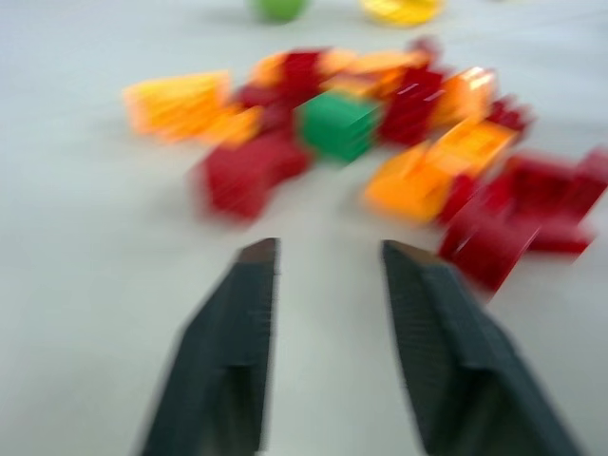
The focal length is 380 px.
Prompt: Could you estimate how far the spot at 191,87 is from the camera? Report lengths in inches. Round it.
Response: It's roughly 9 inches from the lens.

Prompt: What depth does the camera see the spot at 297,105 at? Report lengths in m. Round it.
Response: Approximately 0.26 metres.

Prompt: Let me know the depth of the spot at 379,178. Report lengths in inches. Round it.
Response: 8 inches.

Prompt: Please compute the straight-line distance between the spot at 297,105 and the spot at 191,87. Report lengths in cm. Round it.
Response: I'd say 7 centimetres.

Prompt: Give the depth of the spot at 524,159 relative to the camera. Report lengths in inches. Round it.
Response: The camera is 8 inches from the spot at 524,159.

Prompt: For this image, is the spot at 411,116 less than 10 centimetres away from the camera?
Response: Nope.

